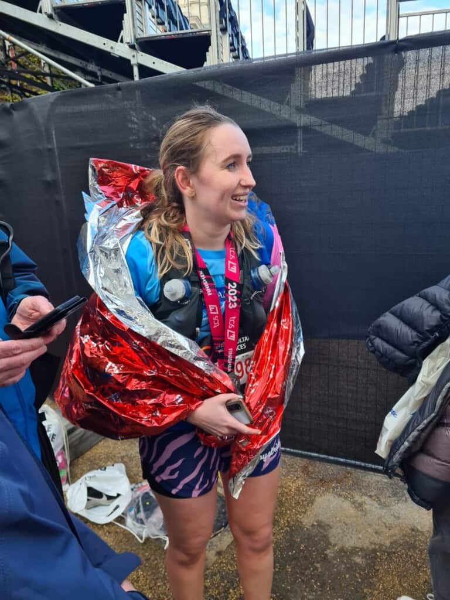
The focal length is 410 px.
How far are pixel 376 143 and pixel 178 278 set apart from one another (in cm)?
140

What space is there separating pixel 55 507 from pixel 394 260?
1.99m

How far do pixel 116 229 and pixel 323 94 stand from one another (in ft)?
4.64

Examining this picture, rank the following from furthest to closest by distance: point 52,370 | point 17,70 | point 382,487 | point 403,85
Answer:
point 17,70, point 382,487, point 403,85, point 52,370

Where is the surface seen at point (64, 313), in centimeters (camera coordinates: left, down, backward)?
(41, 4, -105)

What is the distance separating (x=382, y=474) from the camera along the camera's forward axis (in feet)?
8.75

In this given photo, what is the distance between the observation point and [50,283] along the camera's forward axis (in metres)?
3.20

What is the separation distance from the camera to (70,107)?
8.88 feet

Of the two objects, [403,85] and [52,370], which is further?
[403,85]

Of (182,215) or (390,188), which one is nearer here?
(182,215)

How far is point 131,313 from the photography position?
4.56 feet

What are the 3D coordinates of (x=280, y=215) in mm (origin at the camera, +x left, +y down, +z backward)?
(-331, -505, -2434)

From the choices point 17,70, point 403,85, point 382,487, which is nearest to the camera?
point 403,85

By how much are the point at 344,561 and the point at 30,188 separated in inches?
123

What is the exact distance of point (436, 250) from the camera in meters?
2.15

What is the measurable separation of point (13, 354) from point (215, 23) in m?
4.51

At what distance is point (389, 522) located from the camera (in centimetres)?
229

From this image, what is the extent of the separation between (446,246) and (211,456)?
1595 mm

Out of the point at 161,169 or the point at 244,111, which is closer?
the point at 161,169

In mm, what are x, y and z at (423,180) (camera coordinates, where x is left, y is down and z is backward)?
(-1025, -617, -2100)

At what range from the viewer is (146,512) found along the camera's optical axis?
2.37 m

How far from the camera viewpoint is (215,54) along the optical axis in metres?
4.94

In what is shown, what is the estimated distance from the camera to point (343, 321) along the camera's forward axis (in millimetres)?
2426
